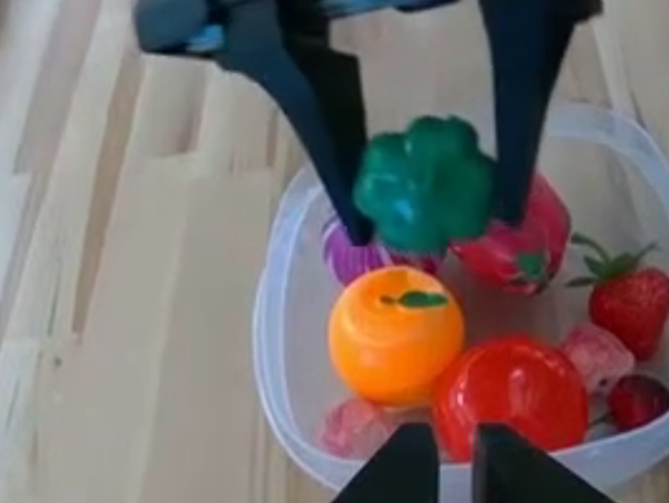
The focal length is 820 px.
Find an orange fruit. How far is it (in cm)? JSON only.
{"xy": [398, 335], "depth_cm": 29.3}
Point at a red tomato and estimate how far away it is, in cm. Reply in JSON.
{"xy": [511, 398], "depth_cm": 27.7}
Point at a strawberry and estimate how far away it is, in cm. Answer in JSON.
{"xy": [632, 303], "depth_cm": 30.3}
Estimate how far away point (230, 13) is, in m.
0.263
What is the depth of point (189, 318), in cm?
38.6
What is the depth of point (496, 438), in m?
0.101
